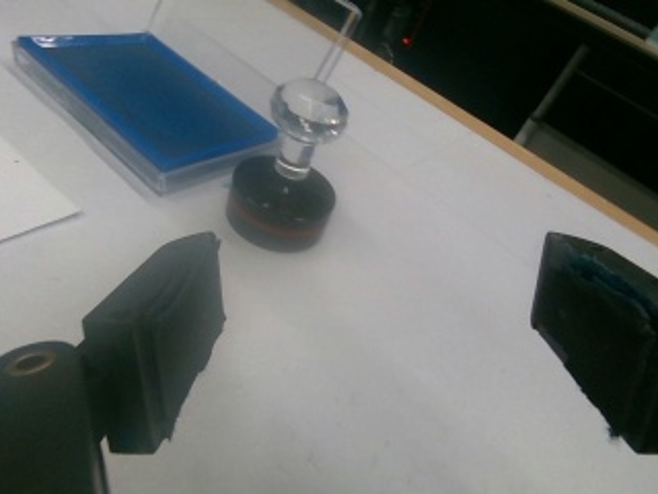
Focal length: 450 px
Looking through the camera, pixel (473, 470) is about 0.17m away.
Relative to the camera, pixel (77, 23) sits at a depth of 0.32m.
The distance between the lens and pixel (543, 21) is 1.01m.
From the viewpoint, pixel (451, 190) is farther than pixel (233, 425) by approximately 0.17m.
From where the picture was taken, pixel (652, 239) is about 0.43m away.
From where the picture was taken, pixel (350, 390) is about 0.18m away.
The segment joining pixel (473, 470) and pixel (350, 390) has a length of 0.06m.
